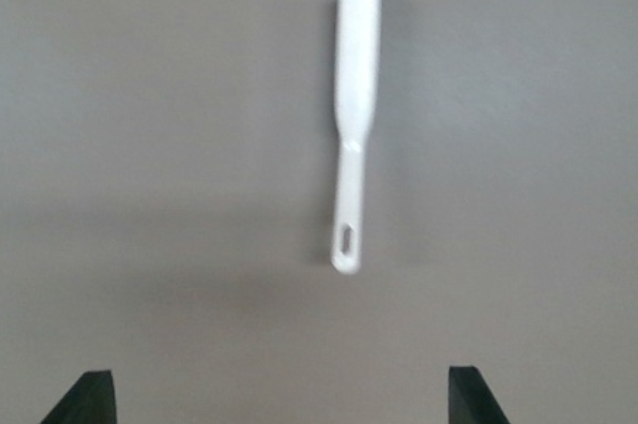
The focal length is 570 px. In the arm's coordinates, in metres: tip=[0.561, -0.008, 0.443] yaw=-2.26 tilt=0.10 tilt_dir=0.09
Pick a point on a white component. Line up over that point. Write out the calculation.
White component: at (360, 0)
Spot straight below the gripper: (333, 218)
Offset right in the image ≈ 0.028 m
Offset up in the image ≈ 0.207 m
Image right, in the arm's axes = (cos(yaw), sin(yaw)) = (cos(-2.26), sin(-2.26)) = (-0.636, -0.772)
Image up, in the arm's axes = (-sin(yaw), cos(yaw)) = (0.772, -0.636)
Move = offset right × image right + offset up × image up = 0.028 × (-0.636, -0.772) + 0.207 × (0.772, -0.636) = (0.142, -0.153) m
Goal = tip + move = (0.561, -0.008) + (0.142, -0.153) = (0.703, -0.161) m
Length of the move = √(0.142² + (-0.153)²) = 0.209 m
Lined up before the move (within 0.02 m)? 0.209 ≥ 0.02, so no
